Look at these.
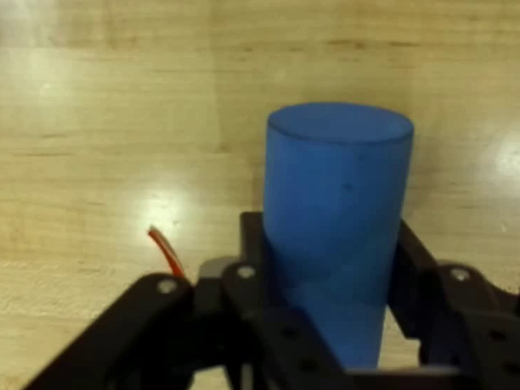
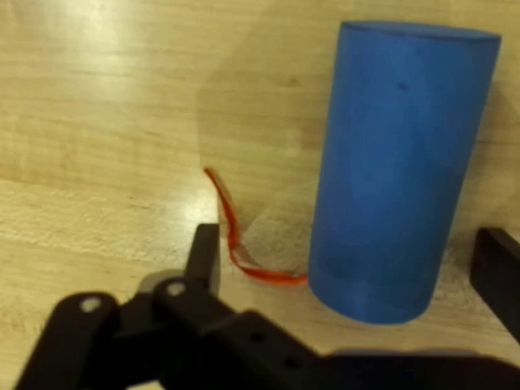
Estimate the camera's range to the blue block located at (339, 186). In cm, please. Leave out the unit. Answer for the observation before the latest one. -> 12.8
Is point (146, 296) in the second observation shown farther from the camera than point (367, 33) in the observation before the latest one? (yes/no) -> No.
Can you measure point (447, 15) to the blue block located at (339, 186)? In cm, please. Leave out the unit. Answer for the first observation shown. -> 7.0
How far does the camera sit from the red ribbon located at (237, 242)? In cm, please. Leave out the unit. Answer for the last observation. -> 17.4
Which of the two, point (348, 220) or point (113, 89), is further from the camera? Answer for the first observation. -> point (113, 89)
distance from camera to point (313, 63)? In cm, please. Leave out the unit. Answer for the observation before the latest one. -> 16.5
